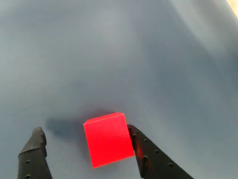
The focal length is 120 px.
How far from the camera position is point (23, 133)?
0.391ft

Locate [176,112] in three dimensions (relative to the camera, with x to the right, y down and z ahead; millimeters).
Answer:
(71, 29, 161)

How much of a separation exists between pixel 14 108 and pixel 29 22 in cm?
9.7

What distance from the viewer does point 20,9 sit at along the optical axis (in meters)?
0.123

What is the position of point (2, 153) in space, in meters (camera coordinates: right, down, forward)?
(-0.124, 0.068, 0.114)

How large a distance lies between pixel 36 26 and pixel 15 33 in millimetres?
24

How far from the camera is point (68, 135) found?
13.0 cm

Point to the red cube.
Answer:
[107,139]

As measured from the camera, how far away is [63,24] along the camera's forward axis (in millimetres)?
134

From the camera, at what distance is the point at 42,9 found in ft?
0.423

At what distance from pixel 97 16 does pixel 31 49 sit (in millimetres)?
85

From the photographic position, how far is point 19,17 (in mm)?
123

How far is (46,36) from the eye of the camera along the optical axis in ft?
0.423

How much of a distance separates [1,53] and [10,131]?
0.279ft

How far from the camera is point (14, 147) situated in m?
0.117
